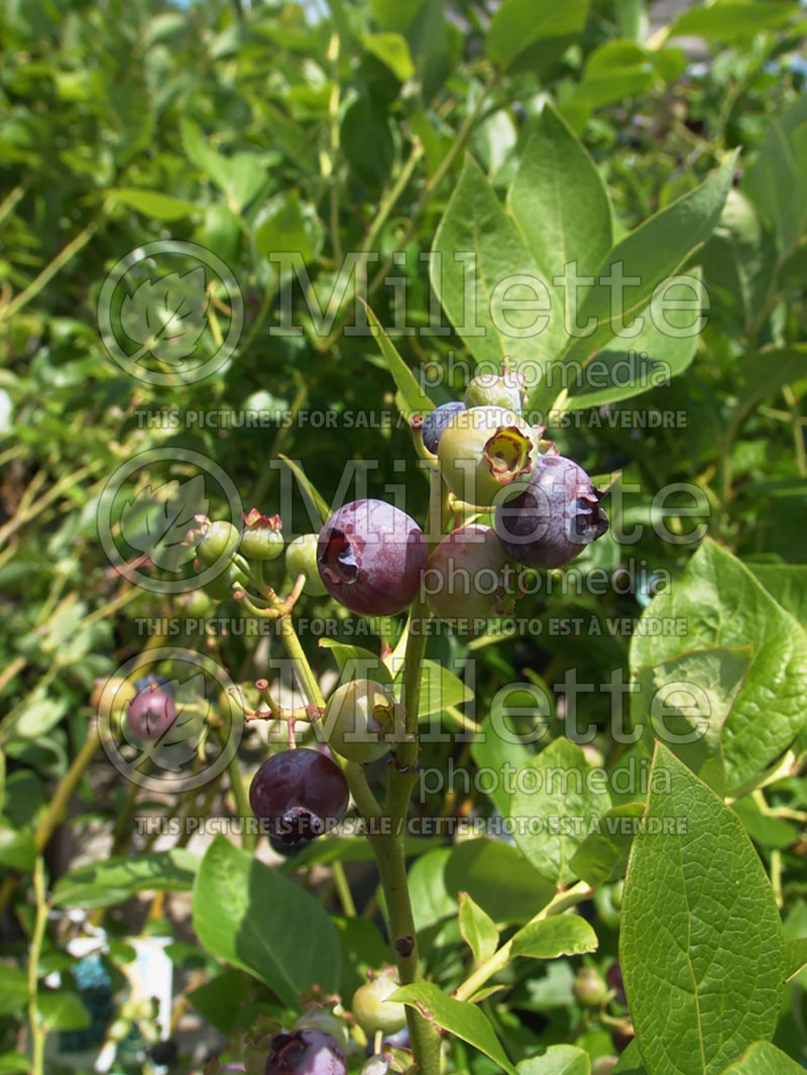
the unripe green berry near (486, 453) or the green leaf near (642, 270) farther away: green leaf
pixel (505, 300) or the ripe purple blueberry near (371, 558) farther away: pixel (505, 300)
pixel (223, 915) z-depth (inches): 9
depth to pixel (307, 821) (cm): 17
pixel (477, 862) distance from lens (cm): 22
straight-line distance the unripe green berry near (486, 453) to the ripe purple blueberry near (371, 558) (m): 0.02
